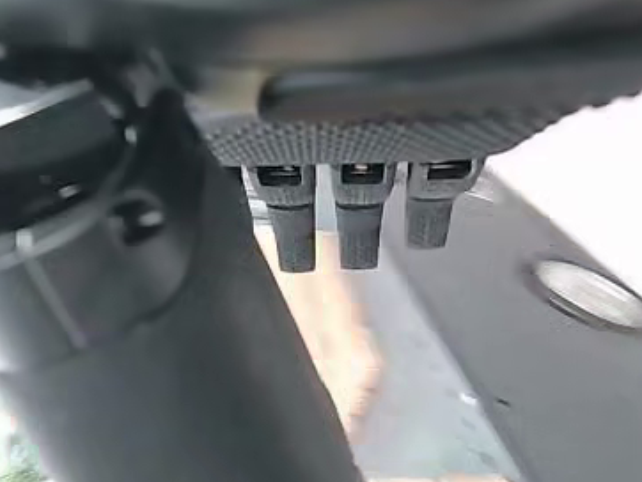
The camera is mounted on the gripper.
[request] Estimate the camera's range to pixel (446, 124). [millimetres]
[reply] 81 mm
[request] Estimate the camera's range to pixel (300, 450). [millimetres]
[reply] 68 mm
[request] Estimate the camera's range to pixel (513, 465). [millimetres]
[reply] 485 mm
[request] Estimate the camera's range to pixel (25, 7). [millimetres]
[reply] 48 mm
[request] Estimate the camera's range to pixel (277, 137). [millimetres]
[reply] 91 mm
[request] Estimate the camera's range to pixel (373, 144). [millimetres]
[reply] 97 mm
